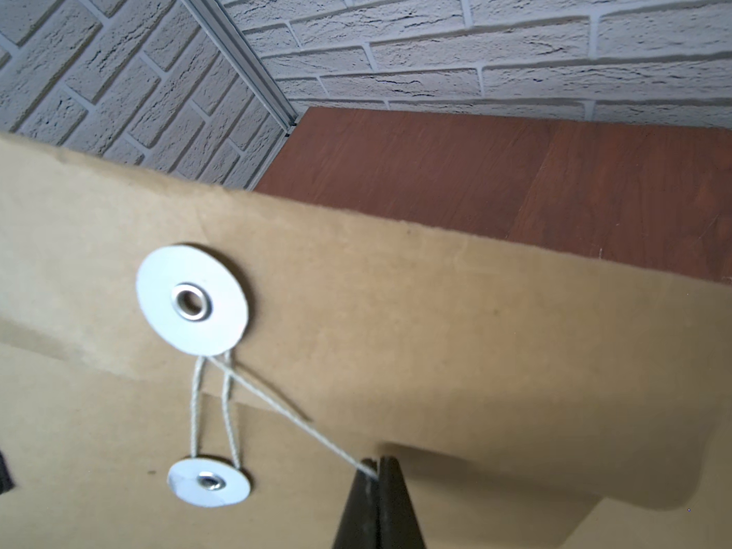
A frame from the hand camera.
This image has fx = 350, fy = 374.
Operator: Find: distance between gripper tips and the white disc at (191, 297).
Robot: Around 6.6 centimeters to the white disc at (191, 297).
